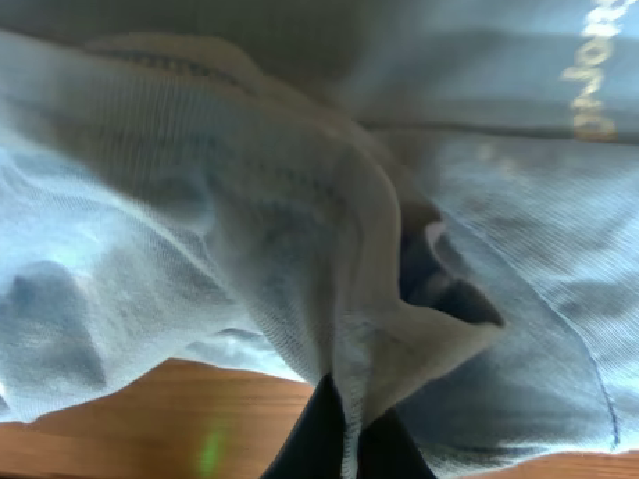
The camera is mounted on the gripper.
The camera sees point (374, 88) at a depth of 100 millimetres.
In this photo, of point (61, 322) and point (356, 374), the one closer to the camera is point (356, 374).
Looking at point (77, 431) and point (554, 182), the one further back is point (77, 431).
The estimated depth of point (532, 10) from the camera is 86 millimetres.
